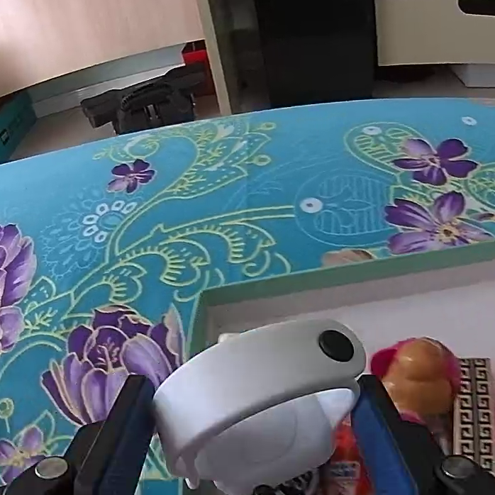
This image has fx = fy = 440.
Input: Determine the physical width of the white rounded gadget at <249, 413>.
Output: approximately 5.4 centimeters
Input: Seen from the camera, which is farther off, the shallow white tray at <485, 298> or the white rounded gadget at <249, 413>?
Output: the shallow white tray
